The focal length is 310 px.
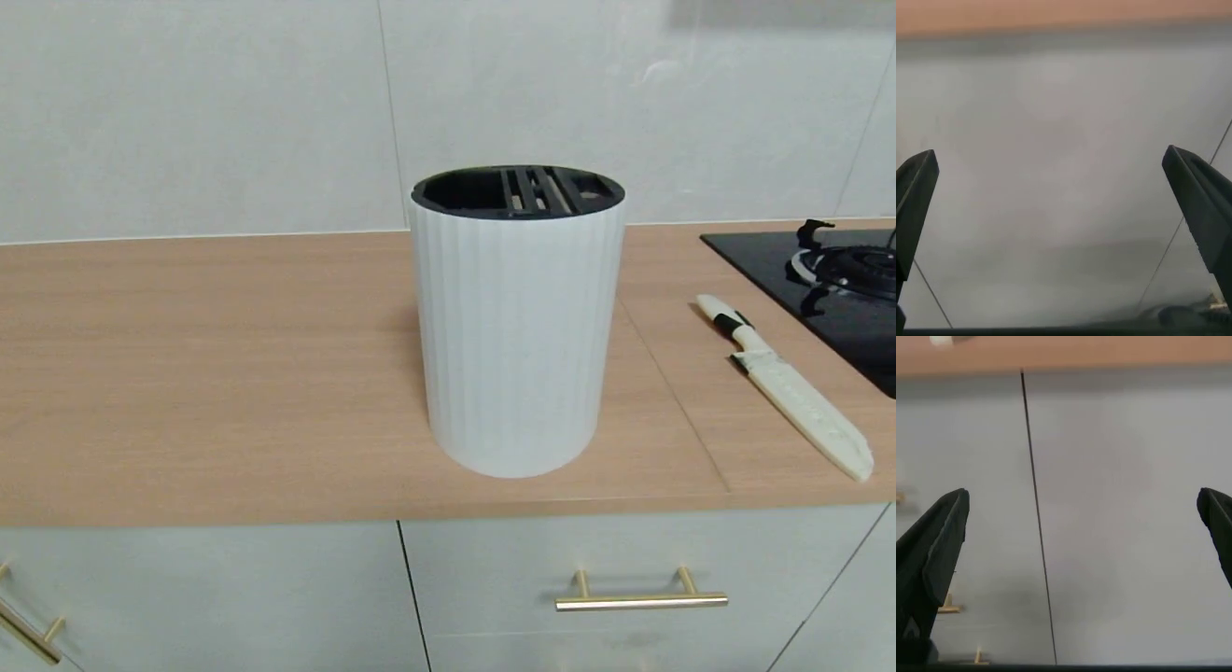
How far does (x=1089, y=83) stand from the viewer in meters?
0.26

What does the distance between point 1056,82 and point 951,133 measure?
0.11 m

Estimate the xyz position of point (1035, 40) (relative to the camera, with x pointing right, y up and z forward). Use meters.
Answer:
(-0.022, 0.096, 0.227)

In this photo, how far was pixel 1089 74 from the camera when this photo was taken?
25.7cm

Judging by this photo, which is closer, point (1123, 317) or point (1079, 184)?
point (1079, 184)

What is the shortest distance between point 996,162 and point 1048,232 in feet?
0.51

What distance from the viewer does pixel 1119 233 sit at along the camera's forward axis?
45.5 cm

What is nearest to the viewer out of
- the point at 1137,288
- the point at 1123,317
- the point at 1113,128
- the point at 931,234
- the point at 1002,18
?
the point at 1002,18

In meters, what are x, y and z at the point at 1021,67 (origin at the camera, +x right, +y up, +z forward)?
(-0.034, 0.081, 0.240)

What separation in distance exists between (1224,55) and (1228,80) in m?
0.03

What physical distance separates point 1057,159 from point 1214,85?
6.40 inches

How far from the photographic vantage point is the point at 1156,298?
2.248 feet

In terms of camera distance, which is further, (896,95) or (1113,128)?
(1113,128)

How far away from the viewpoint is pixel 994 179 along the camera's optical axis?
0.33 metres

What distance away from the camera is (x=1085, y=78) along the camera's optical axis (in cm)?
25.9

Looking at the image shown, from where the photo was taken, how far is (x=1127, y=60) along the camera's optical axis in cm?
25.6

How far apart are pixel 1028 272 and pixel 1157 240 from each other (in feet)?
0.70

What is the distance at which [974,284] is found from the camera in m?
0.50

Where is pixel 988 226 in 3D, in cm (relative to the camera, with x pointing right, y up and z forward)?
(-9.9, -7.6, 38.8)

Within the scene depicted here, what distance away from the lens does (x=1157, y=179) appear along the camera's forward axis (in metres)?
0.38

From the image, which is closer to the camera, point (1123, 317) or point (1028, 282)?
point (1028, 282)

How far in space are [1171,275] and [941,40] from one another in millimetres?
576

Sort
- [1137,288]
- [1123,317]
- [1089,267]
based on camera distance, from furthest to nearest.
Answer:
[1123,317]
[1137,288]
[1089,267]
